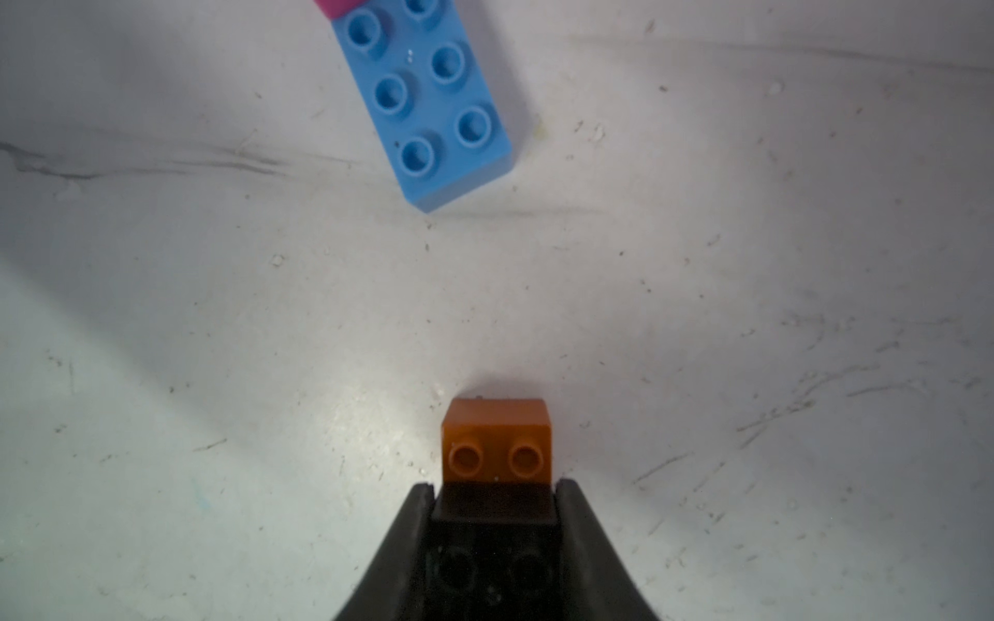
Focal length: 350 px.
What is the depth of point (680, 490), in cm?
11.7
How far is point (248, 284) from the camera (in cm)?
11.7
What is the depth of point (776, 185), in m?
0.106
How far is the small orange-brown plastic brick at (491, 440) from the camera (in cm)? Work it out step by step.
True size ~ 3.2 cm
Endpoints: (441, 440), (550, 442)
Size in pixels = sqrt((550 - 441)**2 + (442 - 440)**2) = 109 px
Depth = focal length * true size / size in pixels = 350 * 3.2 / 109 = 10.3 cm
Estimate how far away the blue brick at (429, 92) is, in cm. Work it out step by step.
True size ~ 3.0 cm
Endpoints: (372, 117), (480, 71)
Size in pixels = sqrt((480 - 372)**2 + (117 - 71)**2) = 117 px
Depth = focal length * true size / size in pixels = 350 * 3.0 / 117 = 9.0 cm
